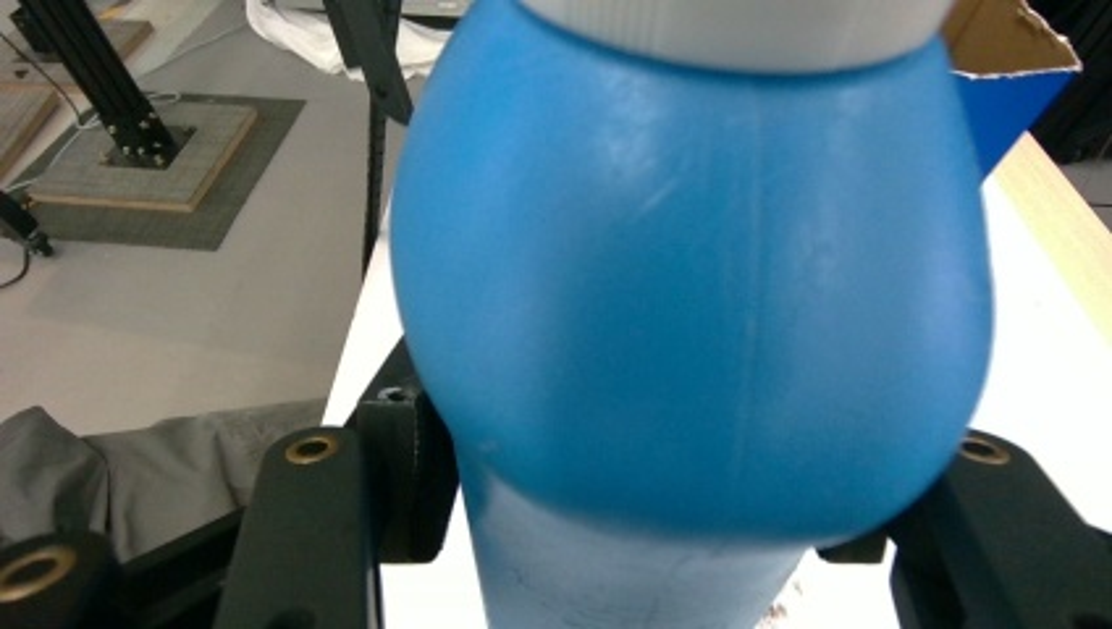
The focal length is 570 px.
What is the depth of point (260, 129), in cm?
152.7
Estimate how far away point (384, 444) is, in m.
0.08
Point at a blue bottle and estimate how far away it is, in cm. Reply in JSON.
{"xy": [693, 281], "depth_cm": 4.6}
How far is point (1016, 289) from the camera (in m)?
0.41
